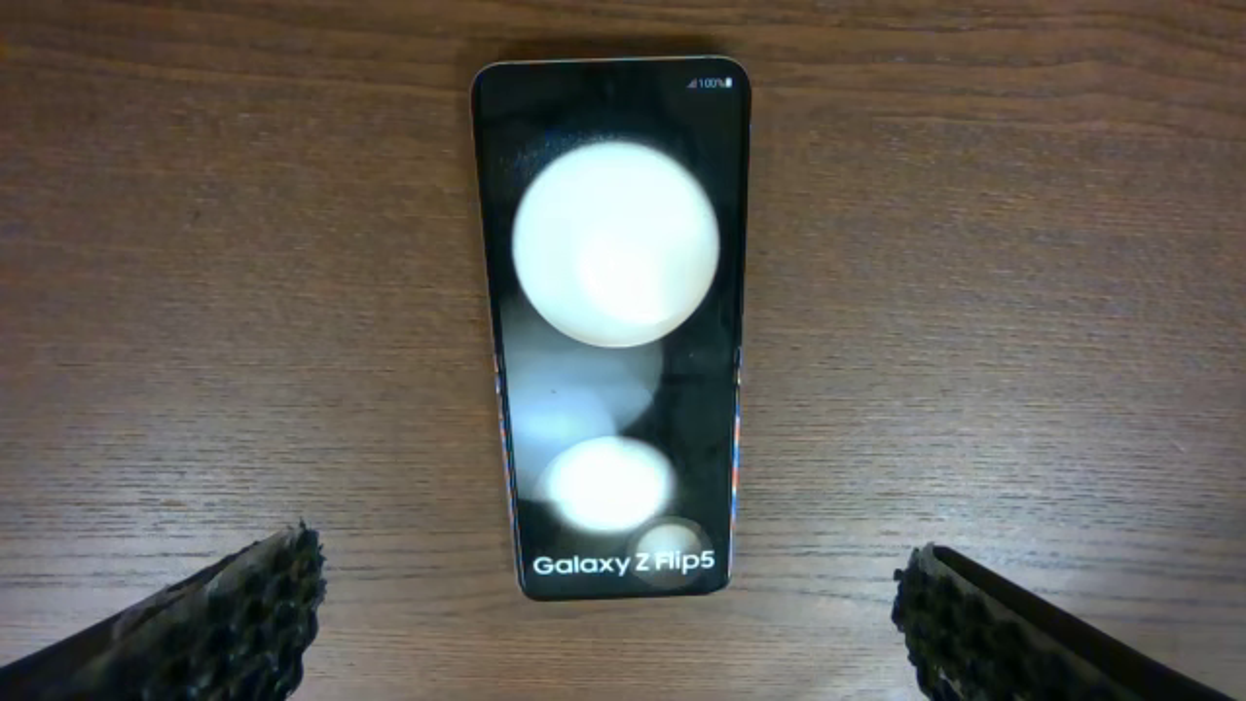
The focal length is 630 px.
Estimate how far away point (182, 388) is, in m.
0.192
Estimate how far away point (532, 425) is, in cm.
19.0
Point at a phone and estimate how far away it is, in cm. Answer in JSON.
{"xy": [612, 137], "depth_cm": 16.3}
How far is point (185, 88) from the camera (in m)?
0.165
